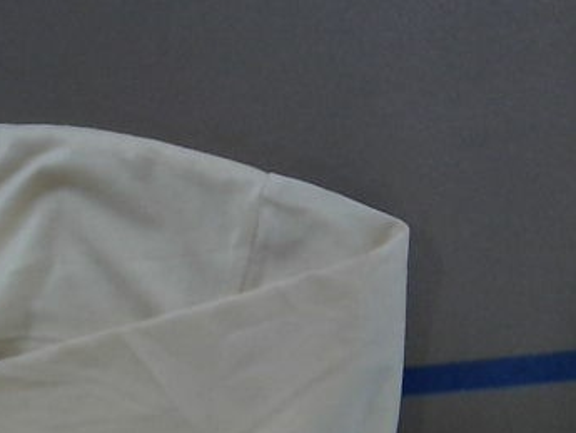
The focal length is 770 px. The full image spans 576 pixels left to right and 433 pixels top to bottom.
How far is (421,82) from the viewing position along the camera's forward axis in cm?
26.6

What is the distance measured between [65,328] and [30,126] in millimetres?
75

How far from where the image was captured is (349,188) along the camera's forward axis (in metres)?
0.268

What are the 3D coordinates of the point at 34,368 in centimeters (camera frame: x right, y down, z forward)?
(-9.2, 5.5, 27.1)

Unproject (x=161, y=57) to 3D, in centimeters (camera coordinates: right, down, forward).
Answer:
(-4.5, -5.6, 27.3)

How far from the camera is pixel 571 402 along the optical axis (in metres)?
0.264

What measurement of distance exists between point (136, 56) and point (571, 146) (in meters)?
0.149

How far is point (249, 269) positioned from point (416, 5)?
0.103 meters

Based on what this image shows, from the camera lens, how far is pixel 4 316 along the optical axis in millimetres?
275

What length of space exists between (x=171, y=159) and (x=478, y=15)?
0.111 m

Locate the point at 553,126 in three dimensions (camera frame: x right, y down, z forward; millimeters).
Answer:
(85, -29, 263)

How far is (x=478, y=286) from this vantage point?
26.6 cm

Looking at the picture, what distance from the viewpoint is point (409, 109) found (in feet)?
0.873

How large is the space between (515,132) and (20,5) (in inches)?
7.05

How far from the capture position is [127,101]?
274 mm

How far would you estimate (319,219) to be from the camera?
0.262 m

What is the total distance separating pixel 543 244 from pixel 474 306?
0.029m

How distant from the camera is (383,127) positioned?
0.267 meters
